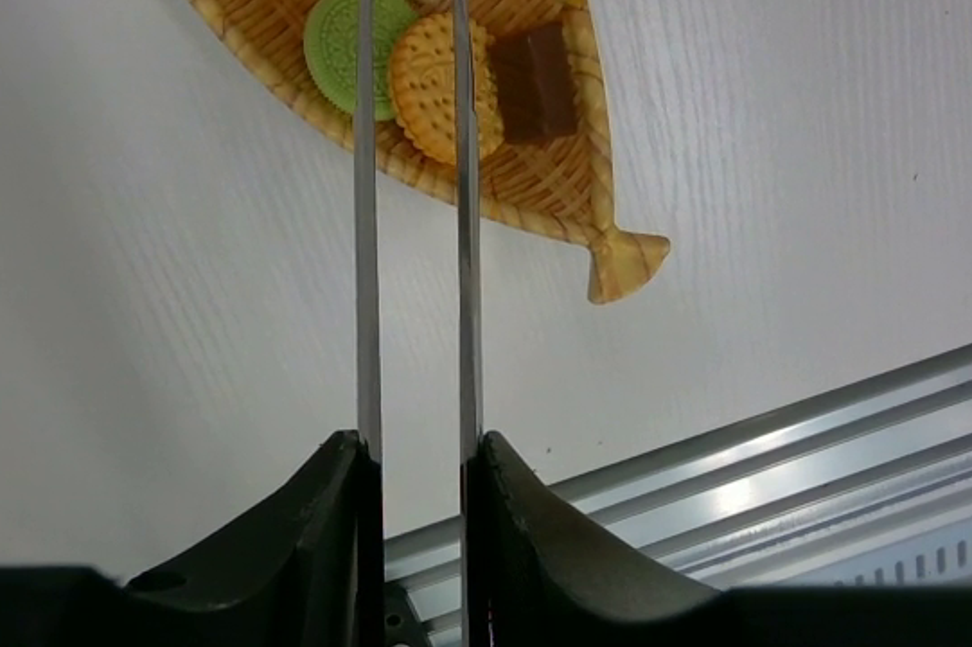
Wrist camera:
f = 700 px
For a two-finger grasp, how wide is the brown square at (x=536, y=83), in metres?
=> 0.023 metres
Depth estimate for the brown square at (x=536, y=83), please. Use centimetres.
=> 22.9 centimetres
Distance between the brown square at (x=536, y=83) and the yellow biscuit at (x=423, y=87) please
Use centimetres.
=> 3.8 centimetres
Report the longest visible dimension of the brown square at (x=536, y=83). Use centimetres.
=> 3.5 centimetres
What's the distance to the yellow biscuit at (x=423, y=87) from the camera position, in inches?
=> 8.8 inches
